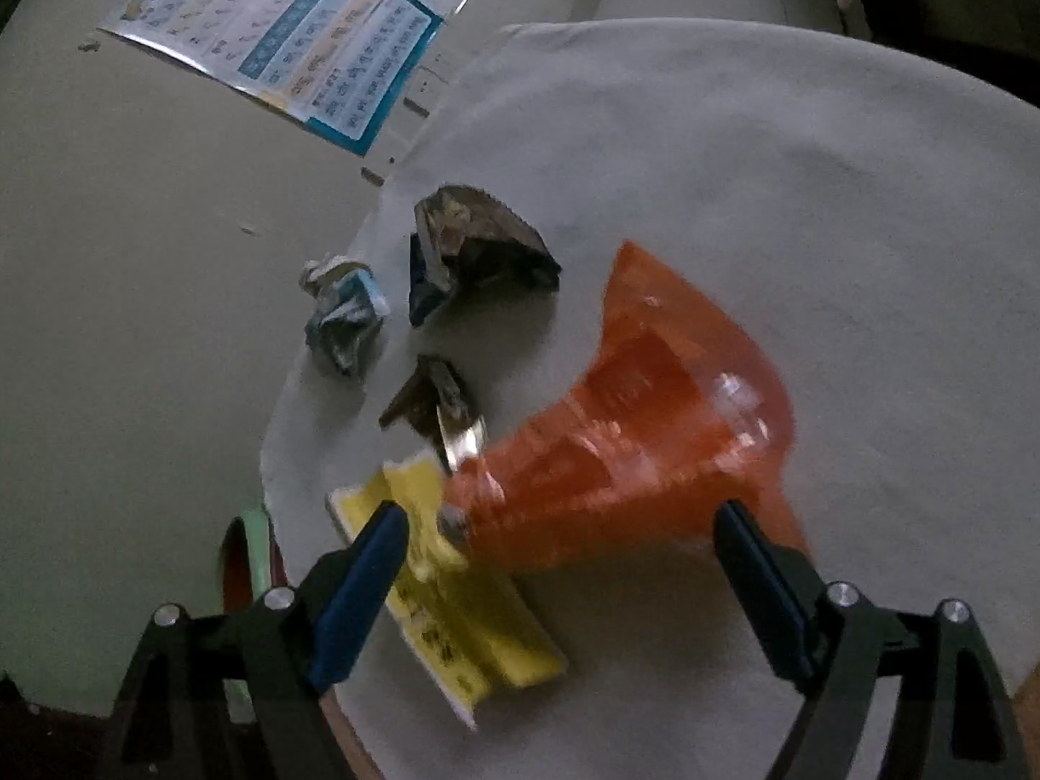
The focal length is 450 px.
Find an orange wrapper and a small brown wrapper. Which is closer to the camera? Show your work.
Orange wrapper: at (652, 438), depth ≈ 12.5 cm
Small brown wrapper: at (428, 402), depth ≈ 21.7 cm
Comparison: 12.5 < 21.7
Answer: orange wrapper
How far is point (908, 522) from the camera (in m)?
0.105
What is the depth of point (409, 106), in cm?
66.7
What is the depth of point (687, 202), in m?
0.181
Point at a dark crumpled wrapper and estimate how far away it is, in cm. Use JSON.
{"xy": [472, 244], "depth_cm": 19.8}
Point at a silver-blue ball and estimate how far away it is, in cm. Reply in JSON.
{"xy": [346, 316], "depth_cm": 28.4}
